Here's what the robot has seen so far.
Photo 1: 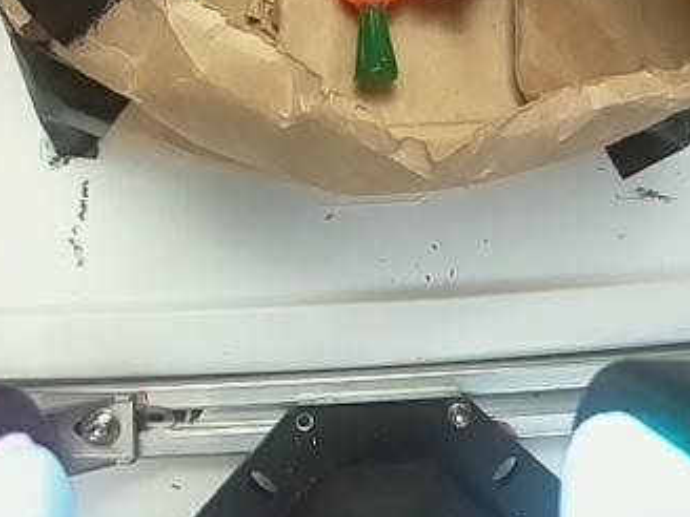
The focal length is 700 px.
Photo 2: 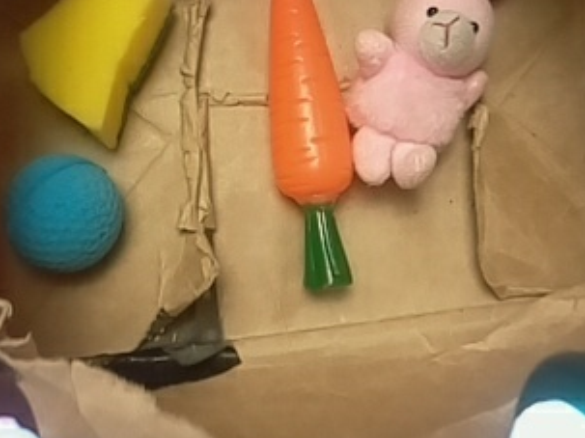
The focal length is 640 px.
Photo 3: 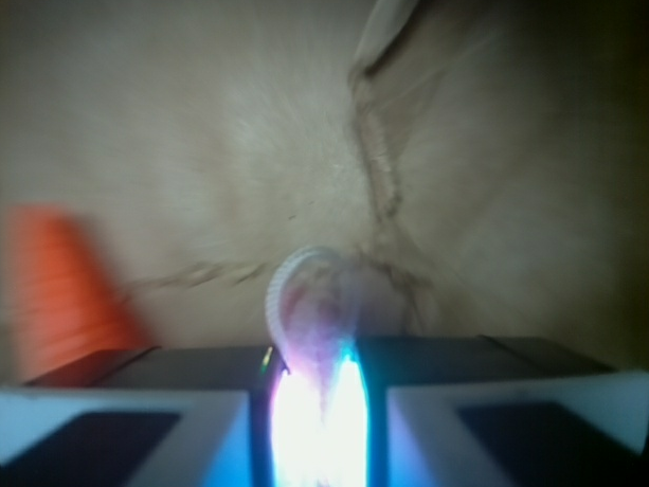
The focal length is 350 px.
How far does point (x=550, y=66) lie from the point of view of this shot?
87 millimetres.
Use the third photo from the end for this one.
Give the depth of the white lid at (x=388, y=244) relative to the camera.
289 millimetres.
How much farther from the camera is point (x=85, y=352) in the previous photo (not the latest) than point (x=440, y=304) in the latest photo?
147 millimetres.
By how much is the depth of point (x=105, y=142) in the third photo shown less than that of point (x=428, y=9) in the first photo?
204 millimetres.
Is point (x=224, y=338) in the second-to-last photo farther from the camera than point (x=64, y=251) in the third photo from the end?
No.
